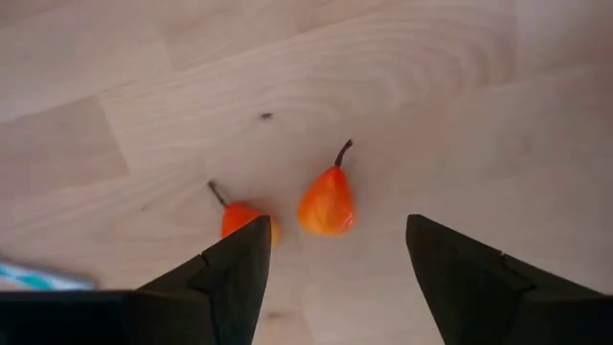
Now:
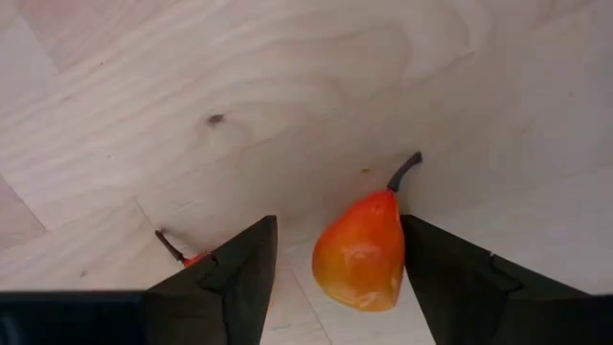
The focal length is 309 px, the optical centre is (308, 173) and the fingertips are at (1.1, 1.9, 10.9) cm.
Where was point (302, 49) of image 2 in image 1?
[324, 84]
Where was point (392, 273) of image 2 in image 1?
[343, 216]
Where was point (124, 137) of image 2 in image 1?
[204, 117]
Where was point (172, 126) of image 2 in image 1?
[238, 115]
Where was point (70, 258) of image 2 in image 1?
[139, 194]
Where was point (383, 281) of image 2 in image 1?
[338, 220]
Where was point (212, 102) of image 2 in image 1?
[266, 105]
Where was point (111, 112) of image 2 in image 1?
[201, 100]
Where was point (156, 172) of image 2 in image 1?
[219, 143]
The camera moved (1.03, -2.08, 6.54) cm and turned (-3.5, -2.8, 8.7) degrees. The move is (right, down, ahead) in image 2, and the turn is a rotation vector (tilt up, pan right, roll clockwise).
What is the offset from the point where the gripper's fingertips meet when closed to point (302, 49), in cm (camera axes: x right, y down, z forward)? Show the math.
In image 1: (324, 84)
Lens distortion: small
Corrected for the turn = (324, 84) rotated by (3.5, 2.8, -8.7) degrees = (324, 60)
Disparity in x = 324 − 302 = 22 px
Pixels from centre = 324 − 308 = 16 px
Depth = (focal length × move right − pixels from centre × move ahead) ÷ disparity = (309 × 1.03 − 16 × 6.54) ÷ 22 = (318.27 − 104.64) ÷ 22 = 213.63 ÷ 22 = 9.7 cm
Right of the camera = (x − centre x) × depth ÷ focal length = (302 − 308) × 9.7 ÷ 309 = -0.2 cm
Down from the camera = (y − centre y) × depth ÷ focal length = (49 − 173) × 9.7 ÷ 309 = -3.9 cm
Offset = (right, down, depth) − fingertips = (-0.2, -3.9, 9.7) − (1.1, 1.9, 10.9) = (-1.3, -5.8, -1.2) cm
If I closed now, would that point be between the fingertips? no
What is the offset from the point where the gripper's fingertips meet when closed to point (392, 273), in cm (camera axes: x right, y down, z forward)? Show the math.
In image 1: (343, 216)
Lens distortion: small
Corrected for the turn = (343, 216) rotated by (3.5, 2.8, -8.7) degrees = (363, 190)
Disparity in y = 190 − 273 = -83 px
Pixels from centre = 190 − 173 = 17 px
Depth = (focal length × move down − pixels from centre × move ahead) ÷ disparity = (309 × (-2.08) − 17 × 6.54) ÷ (-83) = (-642.72 − 111.18) ÷ (-83) = -753.9 ÷ (-83) = 9.1 cm
Right of the camera = (x − centre x) × depth ÷ focal length = (392 − 308) × 9.1 ÷ 309 = 2.5 cm
Down from the camera = (y − centre y) × depth ÷ focal length = (273 − 173) × 9.1 ÷ 309 = 2.9 cm
Offset = (right, down, depth) − fingertips = (2.5, 2.9, 9.1) − (1.1, 1.9, 10.9) = (1.4, 1.0, -1.8) cm
If I closed now, would that point be between the fingertips? yes
